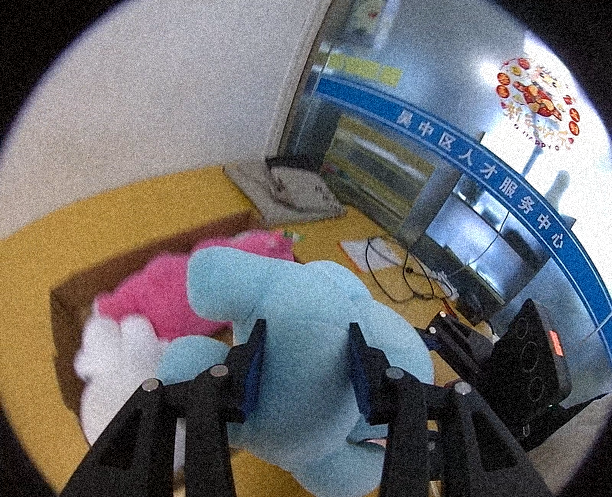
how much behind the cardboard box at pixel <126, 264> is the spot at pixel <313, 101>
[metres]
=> 0.426 m
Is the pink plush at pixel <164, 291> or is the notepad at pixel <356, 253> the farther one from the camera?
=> the notepad
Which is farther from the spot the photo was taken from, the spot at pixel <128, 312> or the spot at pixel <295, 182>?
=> the spot at pixel <295, 182>
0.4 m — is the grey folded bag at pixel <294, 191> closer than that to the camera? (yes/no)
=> no
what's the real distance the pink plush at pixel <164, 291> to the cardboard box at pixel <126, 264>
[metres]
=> 0.124 m
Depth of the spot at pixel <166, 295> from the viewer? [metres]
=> 0.255 m
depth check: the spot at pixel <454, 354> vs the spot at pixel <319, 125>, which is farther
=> the spot at pixel <319, 125>
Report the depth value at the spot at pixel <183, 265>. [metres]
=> 0.289 m
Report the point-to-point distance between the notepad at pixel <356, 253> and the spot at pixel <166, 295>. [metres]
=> 0.485 m
